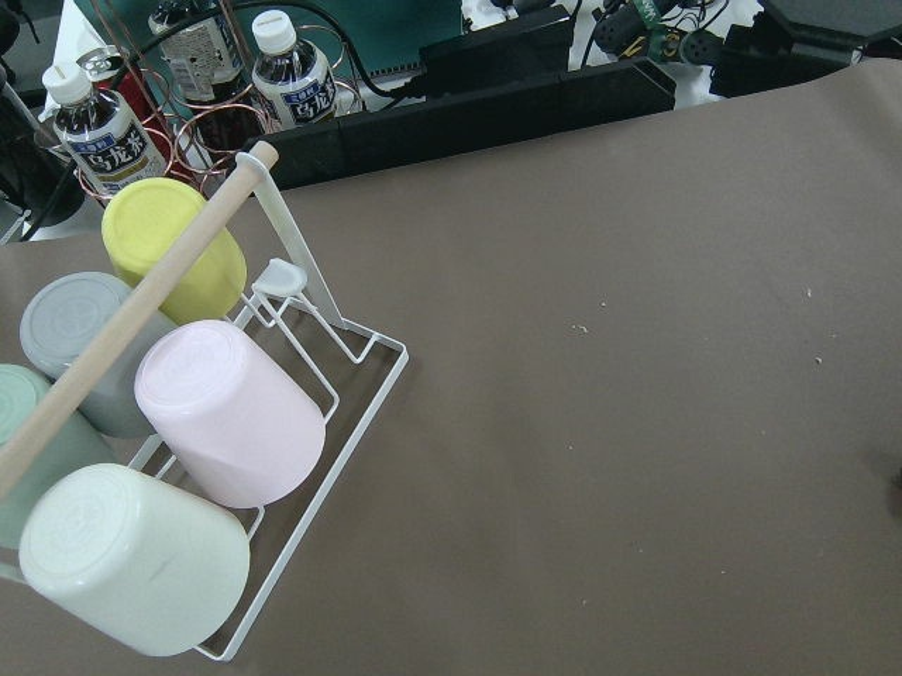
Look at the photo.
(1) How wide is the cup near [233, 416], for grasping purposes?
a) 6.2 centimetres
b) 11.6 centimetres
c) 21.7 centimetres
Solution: a)
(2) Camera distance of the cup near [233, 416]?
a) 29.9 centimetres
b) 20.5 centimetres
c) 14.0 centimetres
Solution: a)
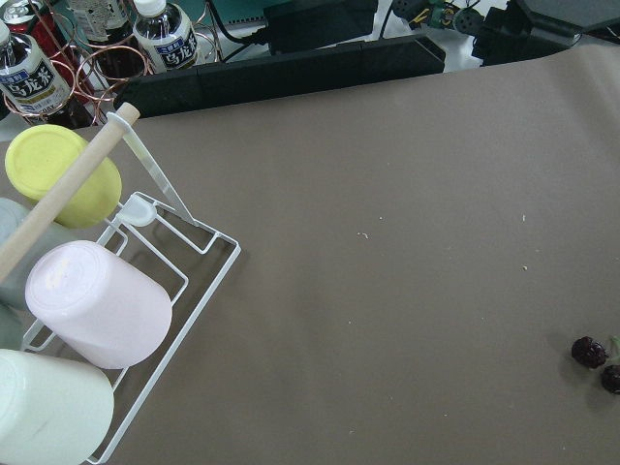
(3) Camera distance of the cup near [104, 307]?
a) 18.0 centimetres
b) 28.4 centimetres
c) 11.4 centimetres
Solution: b)
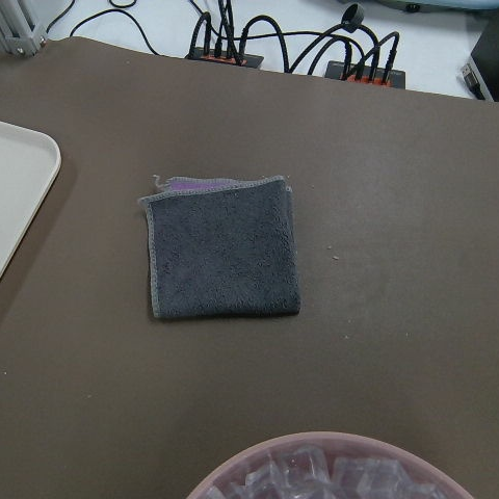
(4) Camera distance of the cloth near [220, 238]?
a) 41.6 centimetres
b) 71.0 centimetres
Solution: a)
